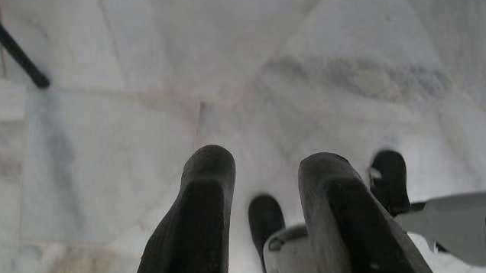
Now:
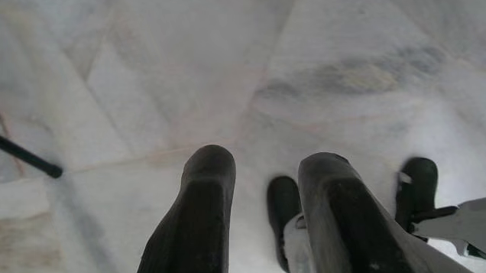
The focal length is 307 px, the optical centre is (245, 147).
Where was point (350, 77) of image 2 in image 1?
[360, 77]
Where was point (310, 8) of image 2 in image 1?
[342, 1]
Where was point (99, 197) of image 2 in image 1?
[80, 122]
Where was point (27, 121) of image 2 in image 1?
[27, 22]
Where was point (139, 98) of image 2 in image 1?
[151, 34]
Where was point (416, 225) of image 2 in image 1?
hidden
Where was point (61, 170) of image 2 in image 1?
[49, 82]
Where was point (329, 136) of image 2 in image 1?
[325, 127]
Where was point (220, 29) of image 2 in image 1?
out of view
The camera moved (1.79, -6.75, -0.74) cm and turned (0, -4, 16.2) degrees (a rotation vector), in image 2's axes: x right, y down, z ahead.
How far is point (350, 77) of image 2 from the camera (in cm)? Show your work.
Same point in image 1: (360, 77)
Lens distortion: small
Corrected for the turn = (360, 77) rotated by (0, 4, -16.2) degrees = (360, 42)
Disparity in y = 42 − 77 = -35 px
Pixels from centre = 42 − 147 = -105 px
Depth = (focal length × move down − pixels from centre × move ahead) / disparity = (307 × (-6.75) − (-105) × (-0.74)) / (-35) = (-2072.25 − 77.7) / (-35) = -2149.95 / (-35) = 61.4 cm
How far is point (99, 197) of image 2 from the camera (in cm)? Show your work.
Same point in image 1: (80, 122)
Lens distortion: small
Corrected for the turn = (80, 122) rotated by (0, 4, -16.2) degrees = (106, 165)
Disparity in y = 165 − 197 = -32 px
Pixels from centre = 165 − 147 = 18 px
Depth = (focal length × move down − pixels from centre × move ahead) / disparity = (307 × (-6.75) − 18 × (-0.74)) / (-32) = (-2072.25 − (-13.32)) / (-32) = -2058.93 / (-32) = 64.3 cm
